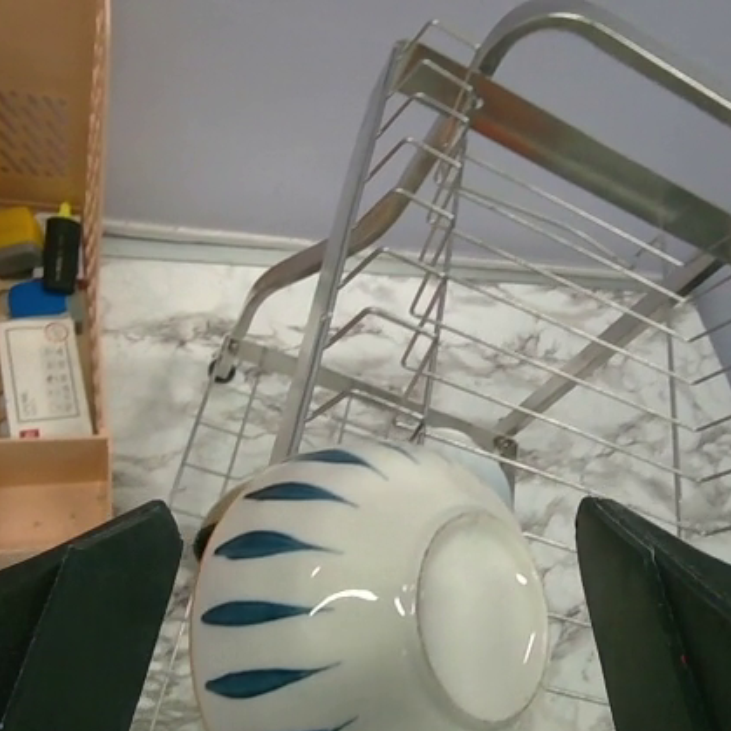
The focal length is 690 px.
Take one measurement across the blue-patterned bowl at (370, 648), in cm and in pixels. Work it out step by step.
Actual span: about 9.4 cm
Edges: (191, 636), (548, 636)
Apparent span = 548 - 191 = 357 px
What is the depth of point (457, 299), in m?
0.793
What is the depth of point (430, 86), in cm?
34.2
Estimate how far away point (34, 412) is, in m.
0.500
